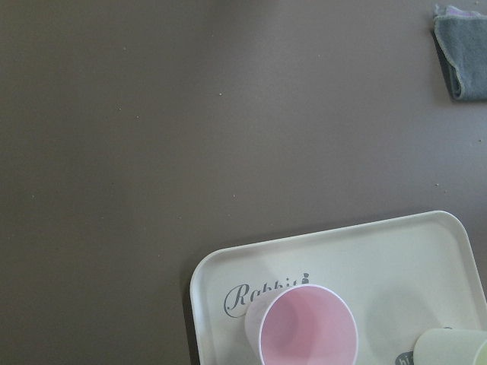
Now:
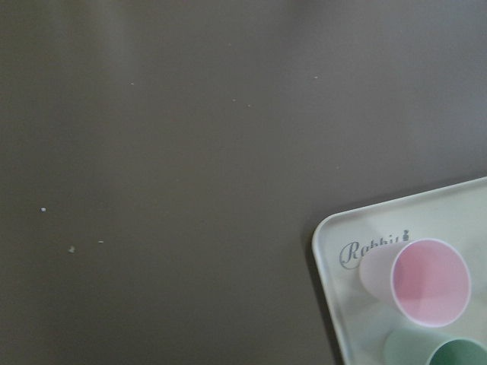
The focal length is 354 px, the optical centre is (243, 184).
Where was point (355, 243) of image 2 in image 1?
[245, 286]
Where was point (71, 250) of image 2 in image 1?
out of view
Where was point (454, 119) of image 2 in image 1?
[369, 153]
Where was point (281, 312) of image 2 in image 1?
out of view
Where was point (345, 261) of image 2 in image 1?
[230, 307]
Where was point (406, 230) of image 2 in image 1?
[306, 274]
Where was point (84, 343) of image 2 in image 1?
out of view
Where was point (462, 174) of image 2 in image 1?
[374, 213]
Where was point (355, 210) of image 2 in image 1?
[246, 246]
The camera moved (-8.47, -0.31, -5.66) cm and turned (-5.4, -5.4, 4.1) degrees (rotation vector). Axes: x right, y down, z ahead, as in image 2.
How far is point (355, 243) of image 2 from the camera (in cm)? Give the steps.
In image 1: (245, 286)
Lens distortion: small
With the camera's turn undone = (245, 286) rotated by (5.4, 5.4, -4.1) degrees = (284, 250)
Disparity in x = 284 − 355 = -71 px
Pixels from centre = 284 − 243 = 41 px
Depth = (focal length × move right − pixels from centre × move ahead) ÷ disparity = (354 × (-8.47) − 41 × (-5.66)) ÷ (-71) = (-2998.38 − (-232.06)) ÷ (-71) = -2766.32 ÷ (-71) = 39.0 cm
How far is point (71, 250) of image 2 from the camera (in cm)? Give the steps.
In image 1: out of view, so can't triangulate
Depth ≈ 34.9 cm
